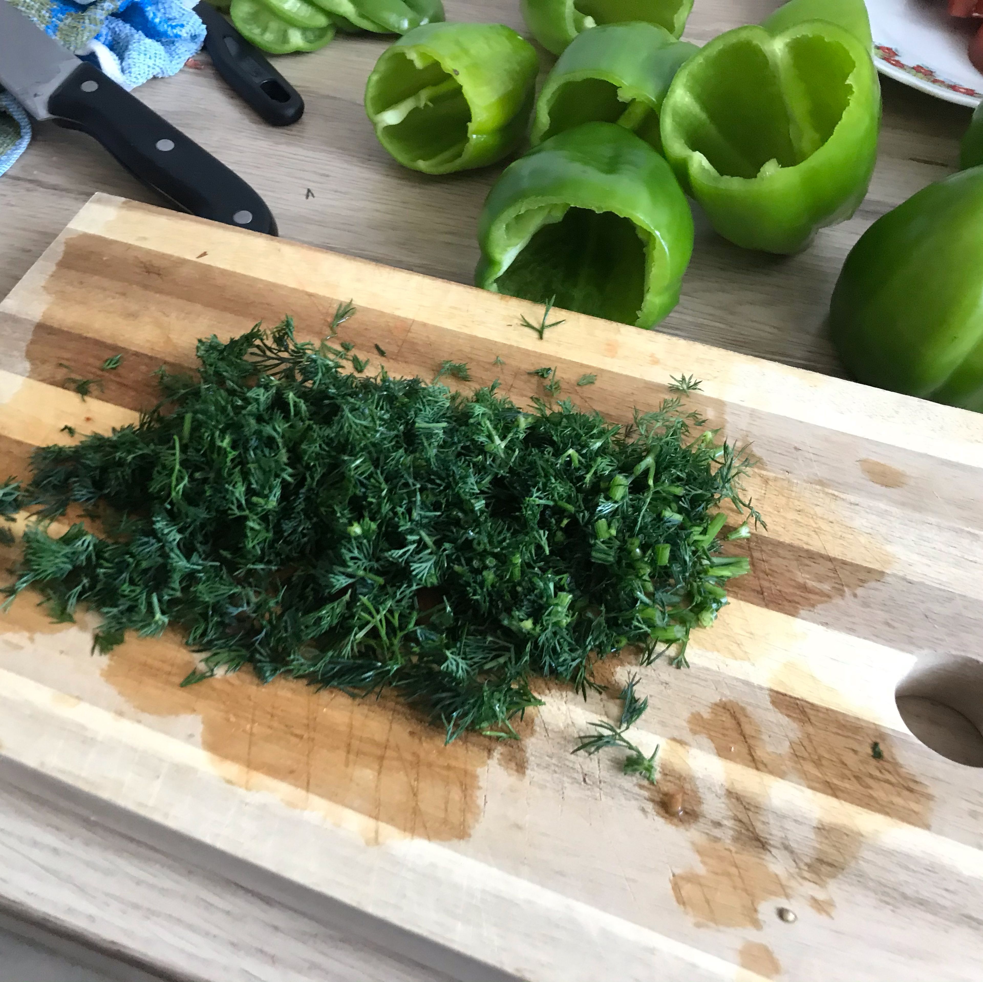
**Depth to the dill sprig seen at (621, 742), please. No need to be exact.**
28 centimeters

